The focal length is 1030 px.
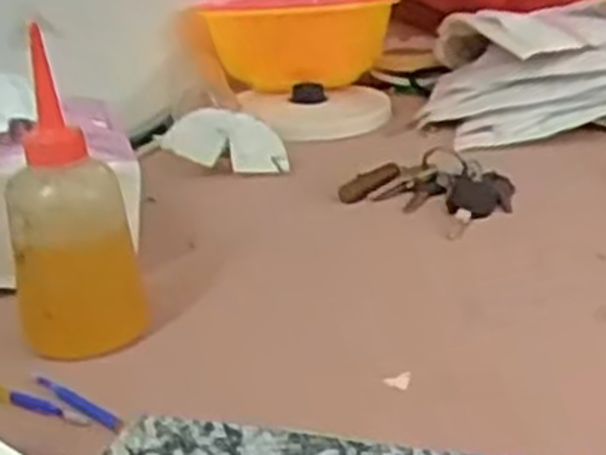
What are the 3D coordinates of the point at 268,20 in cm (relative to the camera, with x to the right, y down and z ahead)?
(-3.0, -18.3, 91.8)

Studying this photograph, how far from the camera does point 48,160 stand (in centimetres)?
53.0

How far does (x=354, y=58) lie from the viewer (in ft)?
3.31

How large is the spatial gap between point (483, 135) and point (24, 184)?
435mm

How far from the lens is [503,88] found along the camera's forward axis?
0.87m

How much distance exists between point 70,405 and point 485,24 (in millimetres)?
547

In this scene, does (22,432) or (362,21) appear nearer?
(22,432)

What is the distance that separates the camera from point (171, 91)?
3.208 feet

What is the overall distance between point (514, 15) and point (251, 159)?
0.877ft

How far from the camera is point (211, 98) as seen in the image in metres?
0.87

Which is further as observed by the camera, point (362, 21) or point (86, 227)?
point (362, 21)

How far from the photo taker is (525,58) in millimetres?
838

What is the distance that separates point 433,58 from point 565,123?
0.24 meters

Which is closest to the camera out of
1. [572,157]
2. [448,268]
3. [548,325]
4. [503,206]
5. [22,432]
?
[22,432]

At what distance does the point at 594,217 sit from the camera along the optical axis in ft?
2.23

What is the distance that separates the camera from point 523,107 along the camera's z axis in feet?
2.77

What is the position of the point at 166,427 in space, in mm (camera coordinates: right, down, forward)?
(-53, 79, 410)

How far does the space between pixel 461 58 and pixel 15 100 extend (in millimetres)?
549

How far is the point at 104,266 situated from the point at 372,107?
1.454ft

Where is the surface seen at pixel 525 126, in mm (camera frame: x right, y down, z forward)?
(182, -83, 836)

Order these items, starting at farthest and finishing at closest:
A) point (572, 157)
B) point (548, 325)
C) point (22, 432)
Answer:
point (572, 157), point (548, 325), point (22, 432)

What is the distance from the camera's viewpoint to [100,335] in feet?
1.84
